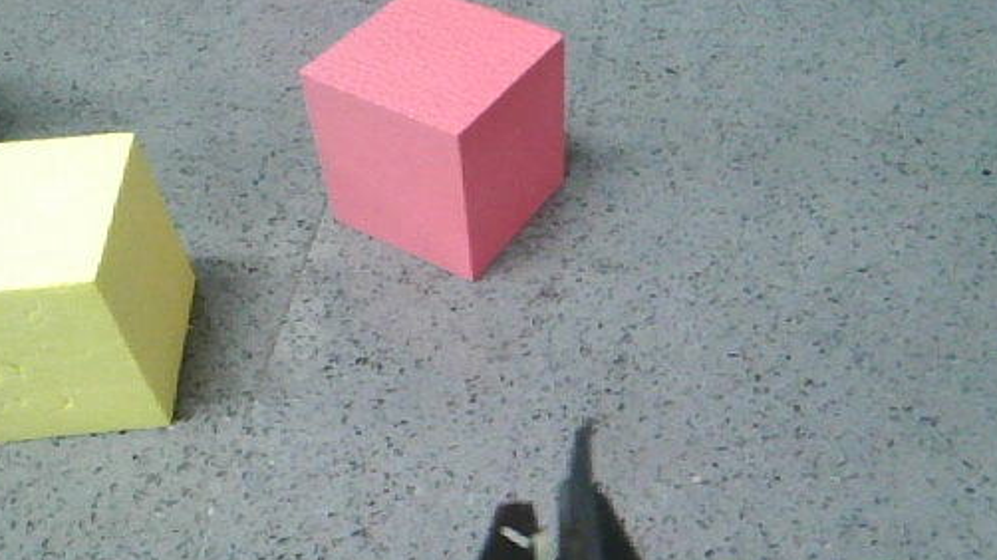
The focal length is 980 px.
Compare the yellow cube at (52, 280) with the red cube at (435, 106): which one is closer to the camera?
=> The yellow cube is closer to the camera.
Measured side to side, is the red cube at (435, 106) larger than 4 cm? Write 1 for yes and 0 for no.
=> 1
